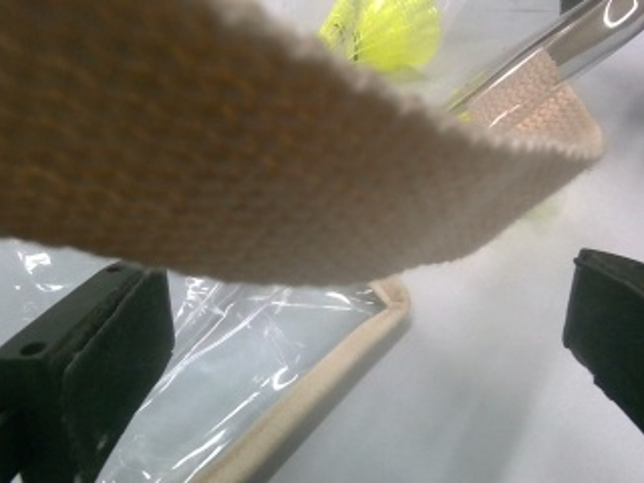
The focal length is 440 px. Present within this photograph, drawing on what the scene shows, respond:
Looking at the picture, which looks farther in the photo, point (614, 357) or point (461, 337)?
point (461, 337)

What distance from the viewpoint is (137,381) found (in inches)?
3.35

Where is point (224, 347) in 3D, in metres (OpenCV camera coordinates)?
(-0.035, 0.038, 0.156)

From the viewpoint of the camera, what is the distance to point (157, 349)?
3.69 inches

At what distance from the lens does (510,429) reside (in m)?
0.149

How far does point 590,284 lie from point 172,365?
0.127 m

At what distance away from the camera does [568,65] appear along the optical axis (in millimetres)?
114

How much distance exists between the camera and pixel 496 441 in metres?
0.146

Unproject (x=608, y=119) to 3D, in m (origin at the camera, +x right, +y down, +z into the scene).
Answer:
(0.209, -0.089, 0.315)

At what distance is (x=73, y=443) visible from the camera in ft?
0.213

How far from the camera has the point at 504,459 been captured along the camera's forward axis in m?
0.142

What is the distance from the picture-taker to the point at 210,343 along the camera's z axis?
15.6 cm

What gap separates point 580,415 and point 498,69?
0.124 meters

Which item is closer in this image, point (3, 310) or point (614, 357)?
point (614, 357)

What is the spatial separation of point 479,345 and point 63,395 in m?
0.148

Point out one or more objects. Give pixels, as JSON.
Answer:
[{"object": "beige strap", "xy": [200, 151]}]

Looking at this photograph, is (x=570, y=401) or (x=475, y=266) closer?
(x=570, y=401)

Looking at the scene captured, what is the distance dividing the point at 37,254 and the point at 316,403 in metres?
0.130
